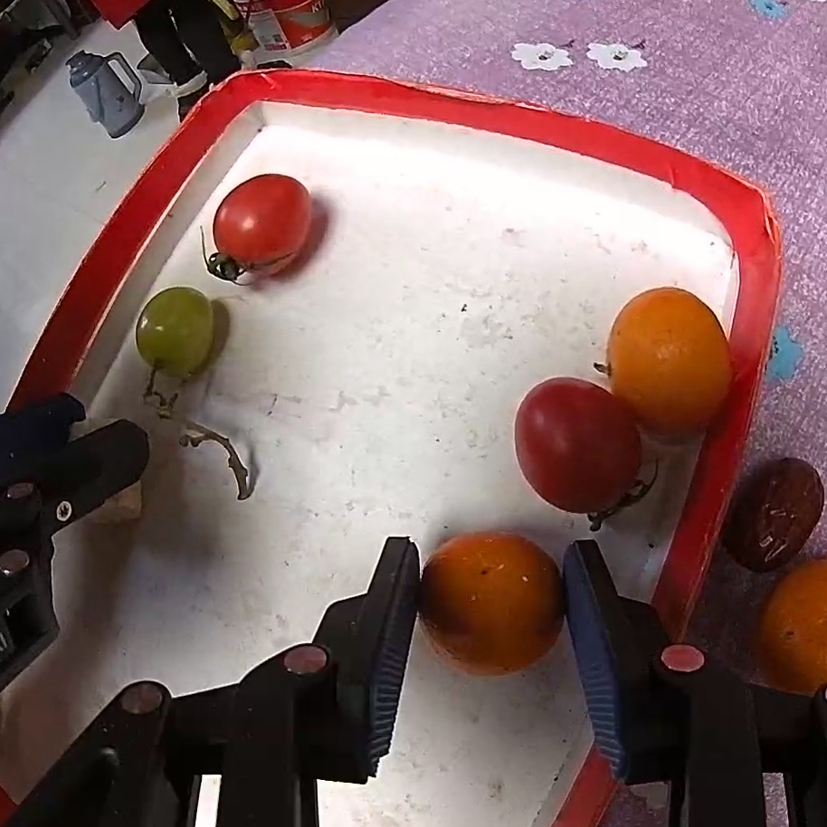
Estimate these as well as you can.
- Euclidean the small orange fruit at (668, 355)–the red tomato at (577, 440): 2.9cm
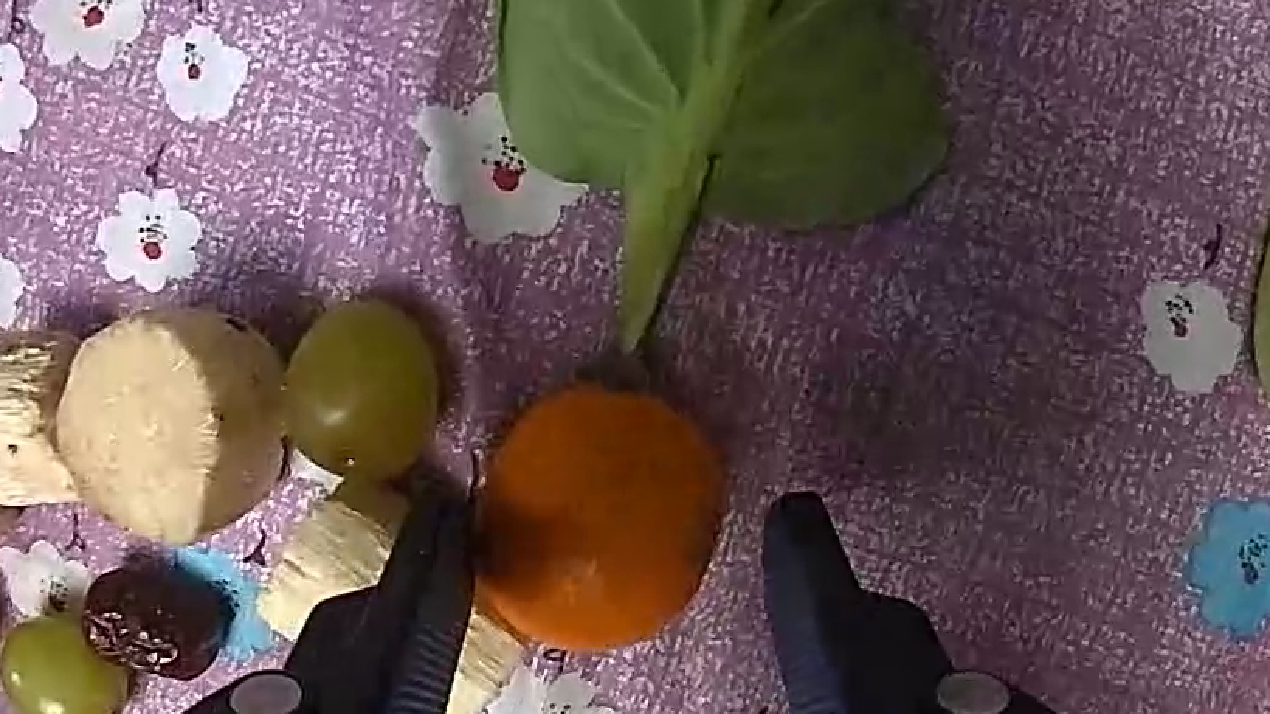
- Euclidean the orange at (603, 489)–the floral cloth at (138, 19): 11.6cm
